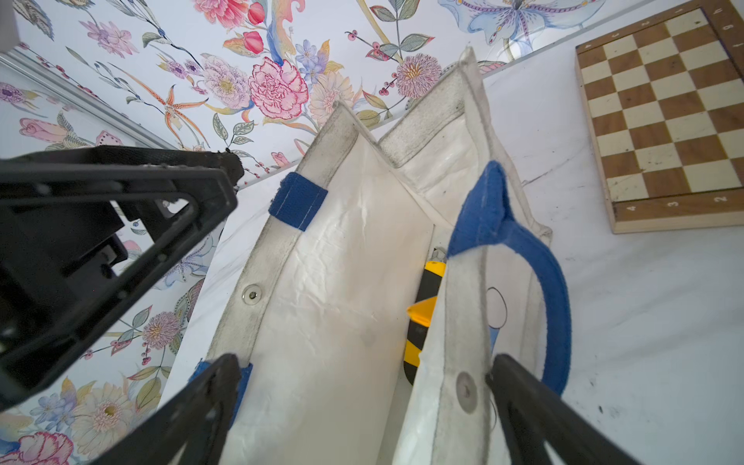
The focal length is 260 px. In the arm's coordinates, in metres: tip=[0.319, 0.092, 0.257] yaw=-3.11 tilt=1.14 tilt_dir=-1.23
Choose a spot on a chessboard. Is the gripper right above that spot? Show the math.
Chessboard: at (660, 71)
Where the gripper would land: (424, 382)
Gap right in the picture ~ 0.235 m
Gap up in the picture ~ 0.267 m
Picture right, in the arm's axes = (cos(yaw), sin(yaw)) = (cos(-3.11), sin(-3.11)) = (-1.000, -0.032)
Picture up, in the arm's axes = (-sin(yaw), cos(yaw)) = (0.032, -1.000)
Move = gap right * picture right + gap up * picture up = 0.235 * (-1.000, -0.032) + 0.267 * (0.032, -1.000) = (-0.226, -0.275) m
Target = tip + move = (0.319, 0.092) + (-0.226, -0.275) = (0.093, -0.183) m
Distance to move = sqrt((-0.226)**2 + (-0.275)**2) = 0.356 m
Lined up (within 0.02 m)? 0.356 >= 0.02, so no
